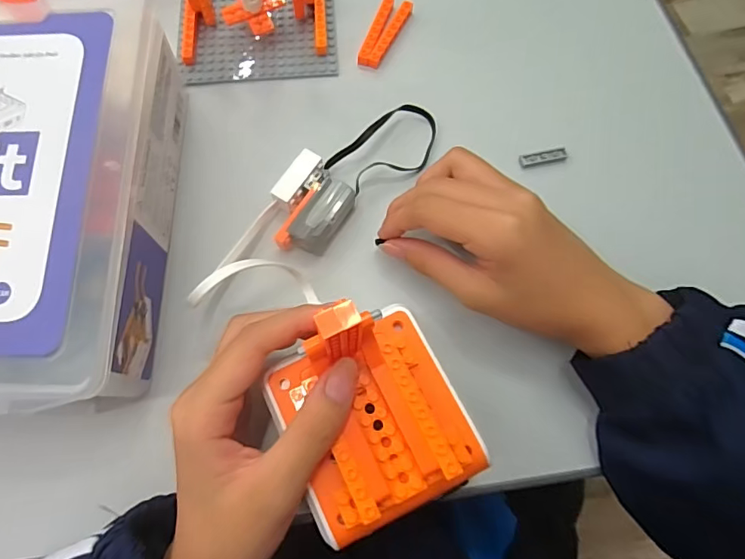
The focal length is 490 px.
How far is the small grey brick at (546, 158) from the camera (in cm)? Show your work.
Opposite edges: (518, 163), (568, 153)
Physical span ≈ 3.5 cm
Apparent span = √((568 - 518)² + (163 - 153)²) = 51 px
Distance = focal length · physical span / apparent span = 490 · 3.5 / 51 = 33.6 cm
